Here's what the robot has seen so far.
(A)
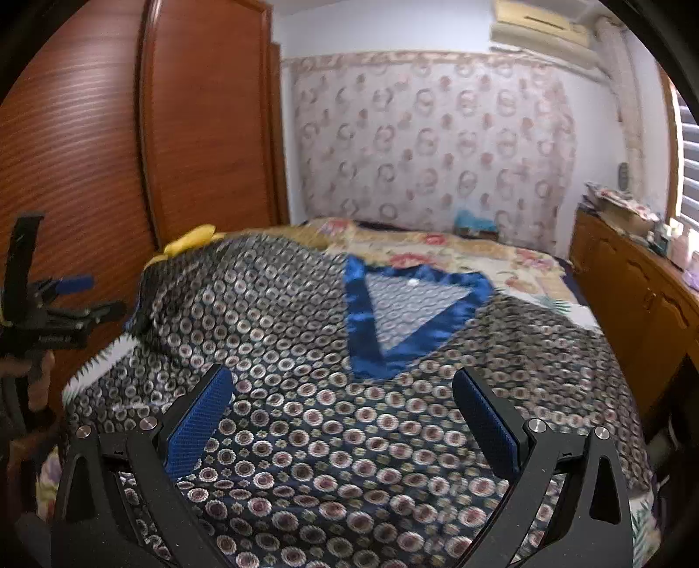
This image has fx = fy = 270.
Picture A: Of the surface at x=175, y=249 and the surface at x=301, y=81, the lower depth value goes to the surface at x=175, y=249.
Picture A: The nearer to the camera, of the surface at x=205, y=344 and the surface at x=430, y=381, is the surface at x=430, y=381.
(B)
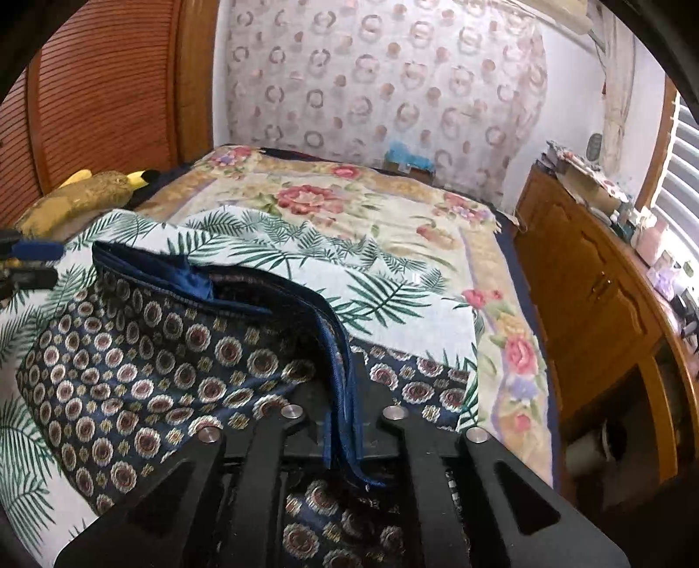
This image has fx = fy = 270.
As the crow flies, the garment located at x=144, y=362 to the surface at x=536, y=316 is 87.4 centimetres.
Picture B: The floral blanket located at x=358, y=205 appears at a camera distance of 93.8 centimetres.
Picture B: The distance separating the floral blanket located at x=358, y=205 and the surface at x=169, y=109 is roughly 99.7 centimetres.
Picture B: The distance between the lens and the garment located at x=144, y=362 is 13.4 centimetres.
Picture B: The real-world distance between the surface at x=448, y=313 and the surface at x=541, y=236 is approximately 157.1 centimetres.
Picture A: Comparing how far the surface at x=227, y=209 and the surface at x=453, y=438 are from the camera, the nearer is the surface at x=453, y=438.
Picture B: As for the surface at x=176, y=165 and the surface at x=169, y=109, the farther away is the surface at x=176, y=165.
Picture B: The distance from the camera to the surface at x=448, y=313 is 22.1 centimetres.
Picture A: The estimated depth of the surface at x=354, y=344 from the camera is 28.7 centimetres.
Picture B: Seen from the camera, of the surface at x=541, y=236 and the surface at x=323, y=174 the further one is the surface at x=541, y=236.
